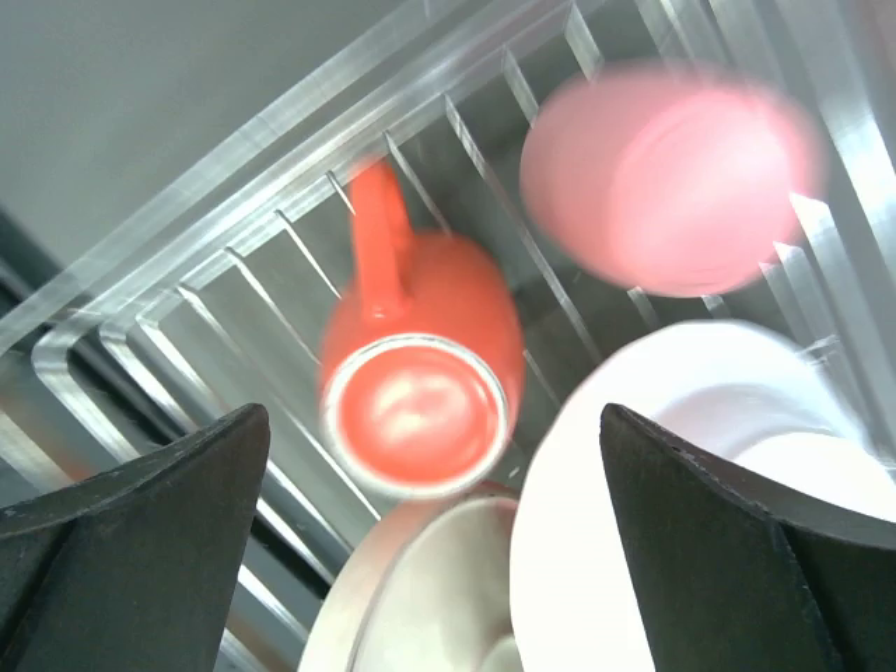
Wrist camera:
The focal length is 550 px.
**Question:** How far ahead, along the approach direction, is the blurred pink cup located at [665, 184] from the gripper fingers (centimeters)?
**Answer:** 4.4 cm.

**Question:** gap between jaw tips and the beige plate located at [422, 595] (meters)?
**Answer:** 0.105 m.

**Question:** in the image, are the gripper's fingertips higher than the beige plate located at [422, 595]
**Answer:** Yes.

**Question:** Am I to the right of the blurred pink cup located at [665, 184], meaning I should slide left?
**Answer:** No.

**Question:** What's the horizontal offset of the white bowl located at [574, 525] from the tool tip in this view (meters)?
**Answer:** Right by 0.054 m.

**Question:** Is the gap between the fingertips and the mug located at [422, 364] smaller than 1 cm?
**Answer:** No.

